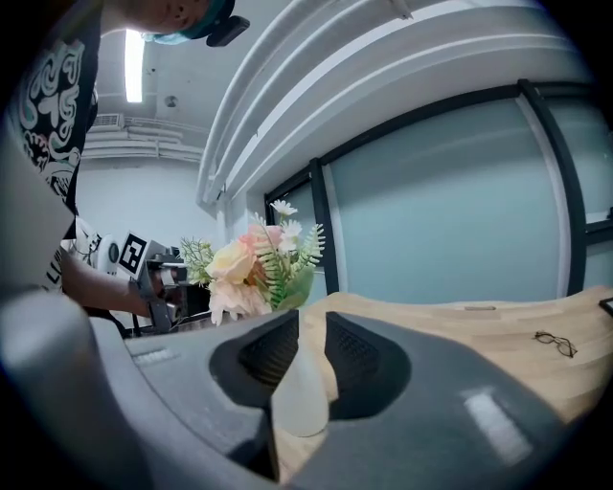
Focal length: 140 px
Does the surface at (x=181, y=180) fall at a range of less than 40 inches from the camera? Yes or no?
No.
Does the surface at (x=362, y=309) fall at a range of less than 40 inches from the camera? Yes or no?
Yes.
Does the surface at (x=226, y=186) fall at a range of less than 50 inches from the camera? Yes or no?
No.
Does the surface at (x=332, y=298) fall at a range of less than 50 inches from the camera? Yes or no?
Yes.
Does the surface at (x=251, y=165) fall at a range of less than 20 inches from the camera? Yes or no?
No.
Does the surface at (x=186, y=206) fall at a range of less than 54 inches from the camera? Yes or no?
No.
